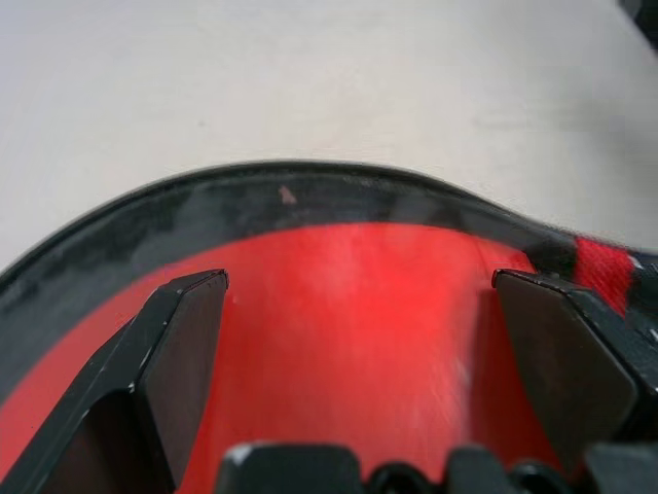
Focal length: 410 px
The picture puts pixel [220, 172] at a depth of 0.136 m.
The picture puts pixel [65, 341] at a depth of 0.109 m.
The picture puts pixel [61, 322] at a depth of 0.112 m.
The picture puts pixel [355, 214] at a depth of 0.124 m.
The picture puts pixel [379, 432] at a depth of 0.091 m.
The picture puts pixel [548, 411] at a depth of 0.077 m.
Pixel [297, 305] is at a depth of 0.108 m.
As the crow flies, pixel [65, 341] to pixel [379, 432] is 0.087 m.
